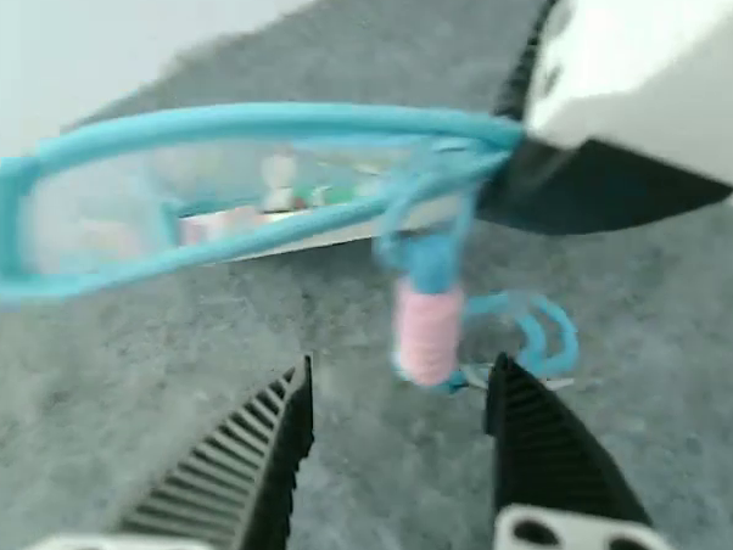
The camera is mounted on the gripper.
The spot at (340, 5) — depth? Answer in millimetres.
424 millimetres
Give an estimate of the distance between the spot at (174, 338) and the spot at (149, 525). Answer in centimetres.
21.7 centimetres
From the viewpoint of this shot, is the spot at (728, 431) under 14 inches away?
yes
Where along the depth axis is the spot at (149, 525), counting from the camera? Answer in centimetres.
7.8 centimetres
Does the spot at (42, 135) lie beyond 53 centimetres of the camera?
no
